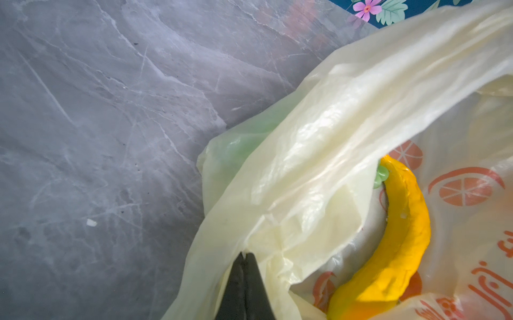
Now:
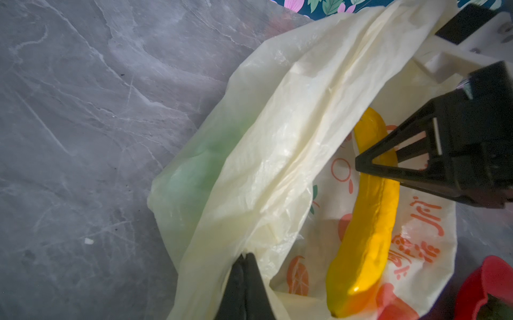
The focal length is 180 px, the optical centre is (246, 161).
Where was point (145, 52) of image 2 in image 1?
[161, 22]
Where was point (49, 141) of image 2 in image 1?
[52, 108]
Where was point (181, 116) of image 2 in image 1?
[197, 94]
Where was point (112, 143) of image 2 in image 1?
[122, 117]
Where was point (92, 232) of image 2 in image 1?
[95, 213]
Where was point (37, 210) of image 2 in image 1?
[34, 183]
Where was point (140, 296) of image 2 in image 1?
[146, 289]
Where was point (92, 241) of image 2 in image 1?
[95, 223]
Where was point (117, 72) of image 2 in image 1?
[130, 40]
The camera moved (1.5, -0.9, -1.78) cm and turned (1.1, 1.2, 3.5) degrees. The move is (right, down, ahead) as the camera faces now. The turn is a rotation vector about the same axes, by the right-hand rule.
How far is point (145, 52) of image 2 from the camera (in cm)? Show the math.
Match in image 1: (161, 22)
Lens distortion: small, but non-square pixels can throw off triangulation
Depth by eye ≈ 20.2 cm
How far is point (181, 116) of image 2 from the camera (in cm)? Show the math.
Match in image 1: (197, 94)
Lens distortion: small
Corrected for the turn = (197, 94) rotated by (-1.1, -1.2, -3.5) degrees = (189, 101)
Shift in y = 101 - 116 = -15 px
Pixels from centre = 101 - 161 = -60 px
Depth = (focal length · move down - pixels from centre · move ahead) / shift = (180 · (-0.9) - (-60) · (-1.78)) / (-15) = (-162 - 106.8) / (-15) = -268.8 / (-15) = 17.9 cm
